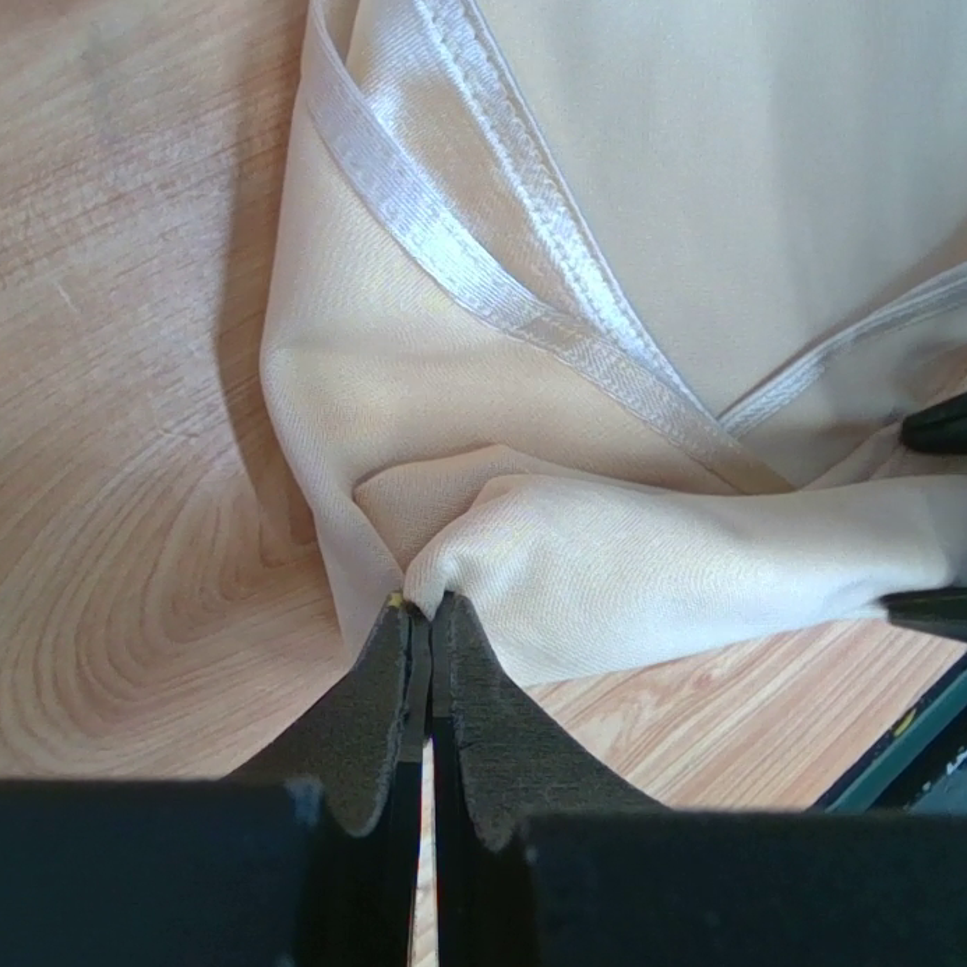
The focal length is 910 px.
[request] how far do the fingers have to go forward to get to the cloth at (680, 218)
Report lengths in cm.
[reply] The cloth at (680, 218) is 8.7 cm ahead.
[request] With respect to the gripper, is the cloth at (680, 218) located on the left or on the right?
[reply] My answer: right.
